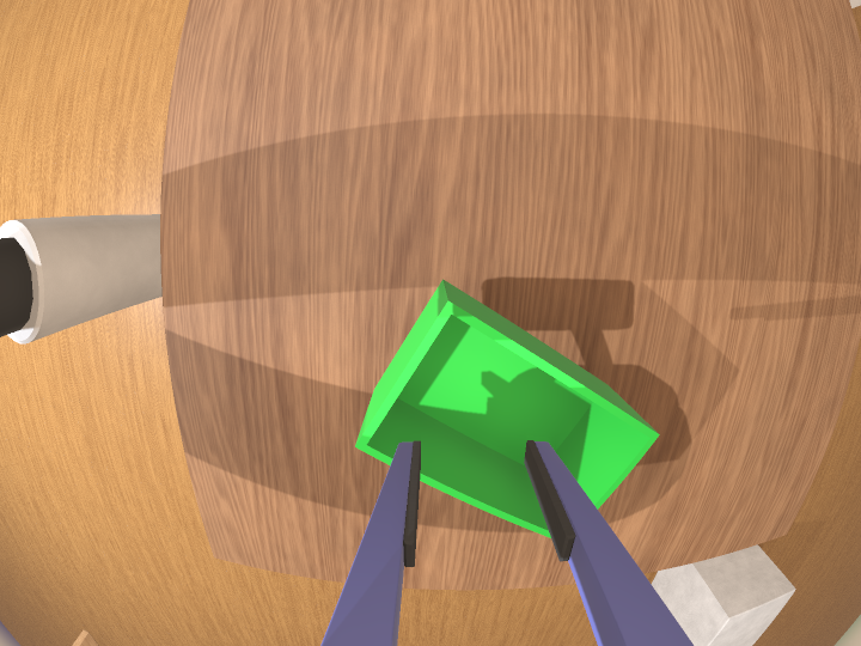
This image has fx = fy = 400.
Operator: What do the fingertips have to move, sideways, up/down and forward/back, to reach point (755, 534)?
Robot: Move 28.2 cm to the right, 18.9 cm down and 11.6 cm forward.
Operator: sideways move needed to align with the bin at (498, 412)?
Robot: Approximately 2.4 cm to the right.
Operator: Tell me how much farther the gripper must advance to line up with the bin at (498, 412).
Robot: Looks like 10.9 cm.
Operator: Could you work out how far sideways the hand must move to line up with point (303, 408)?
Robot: 8.2 cm to the left.
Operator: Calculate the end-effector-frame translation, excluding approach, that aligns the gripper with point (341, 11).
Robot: Go 5.8 cm to the left and 17.2 cm up.
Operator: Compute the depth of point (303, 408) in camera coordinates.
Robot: Somewhere near 21.0 cm.
